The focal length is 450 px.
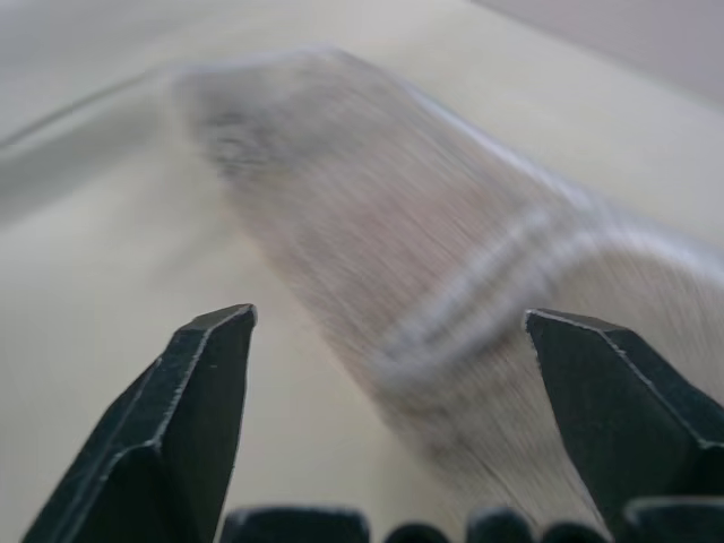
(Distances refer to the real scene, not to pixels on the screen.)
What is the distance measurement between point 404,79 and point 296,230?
0.115m

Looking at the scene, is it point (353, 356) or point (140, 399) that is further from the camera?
point (353, 356)

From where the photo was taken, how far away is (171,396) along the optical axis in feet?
0.204

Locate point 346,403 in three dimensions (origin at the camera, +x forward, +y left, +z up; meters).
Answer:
(0.147, 0.003, -0.044)

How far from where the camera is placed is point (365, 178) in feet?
0.672

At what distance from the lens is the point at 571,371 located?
0.278 ft

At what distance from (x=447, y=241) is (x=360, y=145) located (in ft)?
0.240

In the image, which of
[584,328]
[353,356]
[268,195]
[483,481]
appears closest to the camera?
[584,328]

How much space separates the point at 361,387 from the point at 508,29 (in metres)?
0.239

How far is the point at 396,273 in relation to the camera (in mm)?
172

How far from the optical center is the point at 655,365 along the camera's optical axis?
68 mm

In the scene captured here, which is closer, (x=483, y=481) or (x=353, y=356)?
(x=483, y=481)

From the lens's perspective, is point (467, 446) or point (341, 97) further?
point (341, 97)

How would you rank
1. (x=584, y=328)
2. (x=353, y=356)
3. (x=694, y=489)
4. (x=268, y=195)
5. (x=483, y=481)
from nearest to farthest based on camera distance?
(x=694, y=489) < (x=584, y=328) < (x=483, y=481) < (x=353, y=356) < (x=268, y=195)

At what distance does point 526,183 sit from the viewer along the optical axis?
192mm

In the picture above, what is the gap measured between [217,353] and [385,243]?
11.3cm

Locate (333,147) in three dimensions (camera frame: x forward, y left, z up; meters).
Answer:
(0.219, 0.011, 0.060)

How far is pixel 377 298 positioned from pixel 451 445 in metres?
0.058

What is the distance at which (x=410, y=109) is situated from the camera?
232 mm

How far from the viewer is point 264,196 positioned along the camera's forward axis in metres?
0.208

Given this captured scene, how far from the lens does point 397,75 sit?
250 millimetres

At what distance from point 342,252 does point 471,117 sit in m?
0.103

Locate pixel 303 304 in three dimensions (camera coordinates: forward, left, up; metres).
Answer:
(0.174, 0.020, -0.013)
